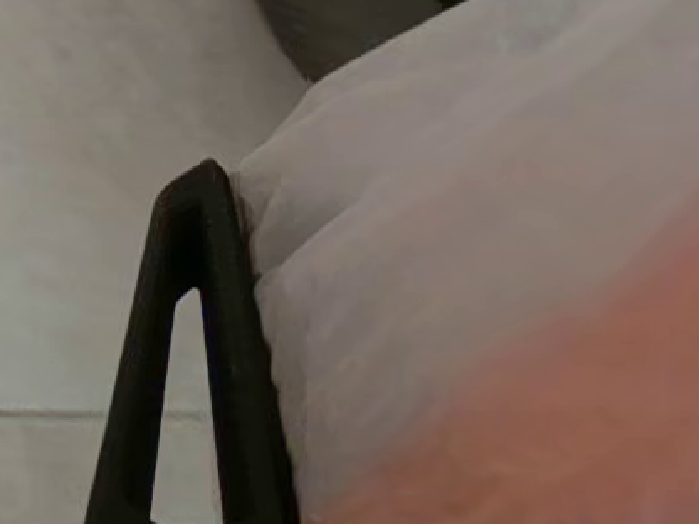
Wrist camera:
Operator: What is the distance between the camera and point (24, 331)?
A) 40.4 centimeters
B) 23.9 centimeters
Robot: A) 40.4 centimeters
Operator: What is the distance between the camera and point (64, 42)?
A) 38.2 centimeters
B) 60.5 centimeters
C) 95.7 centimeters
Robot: A) 38.2 centimeters
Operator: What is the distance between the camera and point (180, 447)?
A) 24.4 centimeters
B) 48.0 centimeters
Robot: B) 48.0 centimeters
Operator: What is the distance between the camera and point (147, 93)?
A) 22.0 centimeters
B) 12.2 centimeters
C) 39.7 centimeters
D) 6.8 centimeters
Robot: C) 39.7 centimeters
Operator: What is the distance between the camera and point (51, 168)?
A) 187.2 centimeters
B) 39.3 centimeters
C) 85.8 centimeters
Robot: B) 39.3 centimeters
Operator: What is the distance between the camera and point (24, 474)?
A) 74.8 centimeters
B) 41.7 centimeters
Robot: B) 41.7 centimeters
